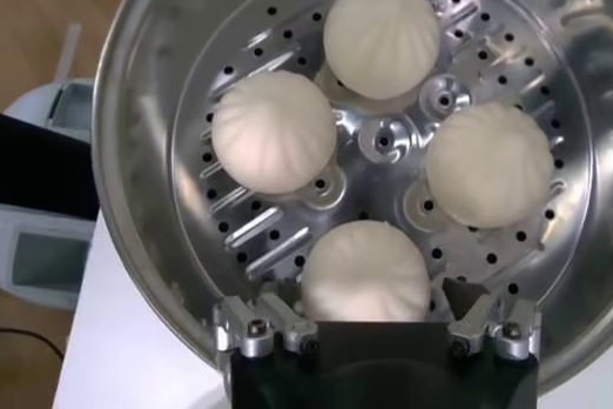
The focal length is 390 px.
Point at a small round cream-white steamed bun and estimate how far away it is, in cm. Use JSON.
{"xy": [274, 120], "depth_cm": 21.5}
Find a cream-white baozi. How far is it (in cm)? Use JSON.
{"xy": [487, 166], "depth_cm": 21.4}
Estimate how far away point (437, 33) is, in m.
0.243
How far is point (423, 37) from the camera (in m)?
0.236
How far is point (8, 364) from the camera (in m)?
1.037
